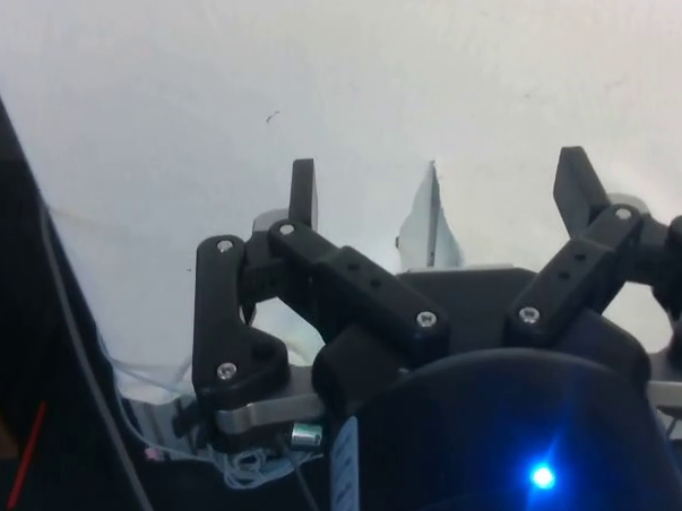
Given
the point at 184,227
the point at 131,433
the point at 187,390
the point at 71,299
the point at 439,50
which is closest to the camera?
the point at 439,50

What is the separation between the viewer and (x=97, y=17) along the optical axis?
1.823 ft

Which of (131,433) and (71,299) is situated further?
(131,433)

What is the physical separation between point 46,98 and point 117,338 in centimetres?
31.7

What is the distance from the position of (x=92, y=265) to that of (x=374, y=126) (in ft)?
1.119

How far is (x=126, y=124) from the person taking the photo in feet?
2.041

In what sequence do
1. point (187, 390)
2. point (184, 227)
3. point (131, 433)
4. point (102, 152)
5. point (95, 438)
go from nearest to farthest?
point (102, 152), point (184, 227), point (187, 390), point (131, 433), point (95, 438)

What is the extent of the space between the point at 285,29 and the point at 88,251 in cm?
32.6

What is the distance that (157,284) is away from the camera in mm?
758

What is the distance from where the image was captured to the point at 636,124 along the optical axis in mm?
624

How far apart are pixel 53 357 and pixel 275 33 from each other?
80.7cm

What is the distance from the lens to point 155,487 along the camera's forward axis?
1000 millimetres

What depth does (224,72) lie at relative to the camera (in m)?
0.588

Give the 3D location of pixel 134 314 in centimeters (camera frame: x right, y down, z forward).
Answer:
(-23.6, 6.8, 79.1)

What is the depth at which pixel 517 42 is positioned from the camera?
571 mm

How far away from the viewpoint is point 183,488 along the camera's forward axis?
0.999 meters

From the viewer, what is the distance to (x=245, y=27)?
1.841 ft

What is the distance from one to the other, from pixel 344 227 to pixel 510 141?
0.184 metres

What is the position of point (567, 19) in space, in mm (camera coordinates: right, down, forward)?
(182, -190, 559)

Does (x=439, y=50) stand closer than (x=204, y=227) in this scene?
Yes

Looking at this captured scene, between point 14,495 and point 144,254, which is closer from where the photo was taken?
point 144,254

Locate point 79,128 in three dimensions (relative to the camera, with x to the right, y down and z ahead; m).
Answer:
(-0.233, -0.114, 0.625)

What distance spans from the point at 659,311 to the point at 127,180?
0.601m
